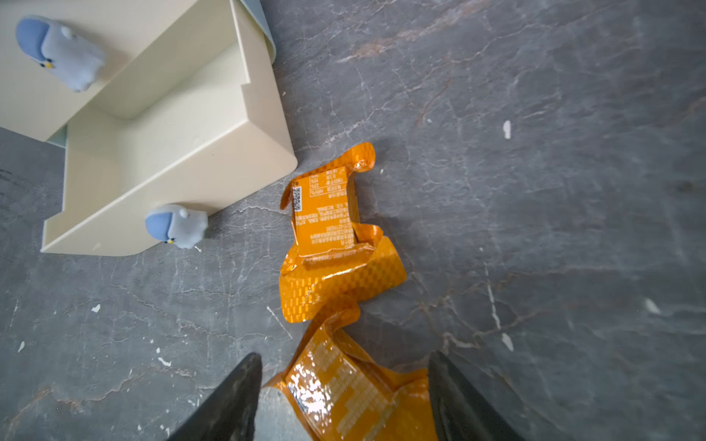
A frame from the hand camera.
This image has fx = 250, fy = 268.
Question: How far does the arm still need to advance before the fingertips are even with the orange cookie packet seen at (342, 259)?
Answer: 3.8 centimetres more.

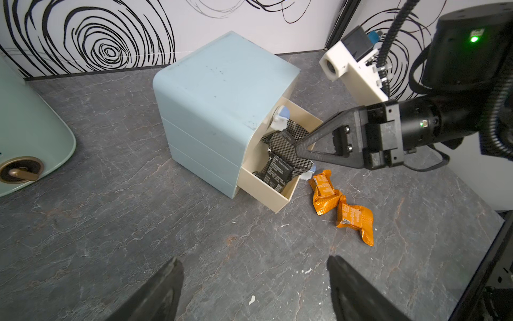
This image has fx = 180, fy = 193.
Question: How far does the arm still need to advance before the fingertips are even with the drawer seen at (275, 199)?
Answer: 13.1 centimetres more.

